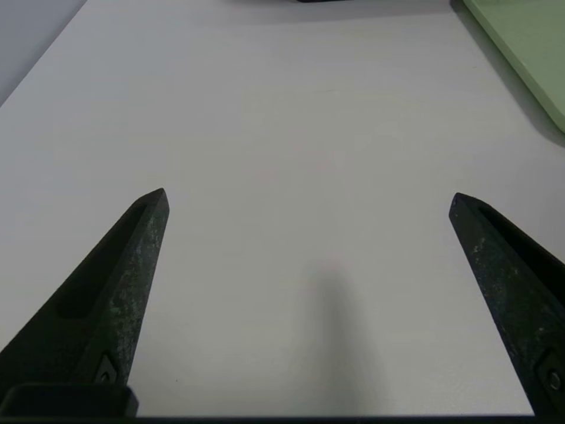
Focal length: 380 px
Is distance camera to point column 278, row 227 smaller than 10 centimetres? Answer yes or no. No
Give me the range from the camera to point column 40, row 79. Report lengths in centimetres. 34.5
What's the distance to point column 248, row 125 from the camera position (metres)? 0.279
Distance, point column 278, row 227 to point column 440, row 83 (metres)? 0.185
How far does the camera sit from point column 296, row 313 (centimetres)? 18.1
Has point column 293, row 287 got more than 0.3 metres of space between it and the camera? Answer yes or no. No
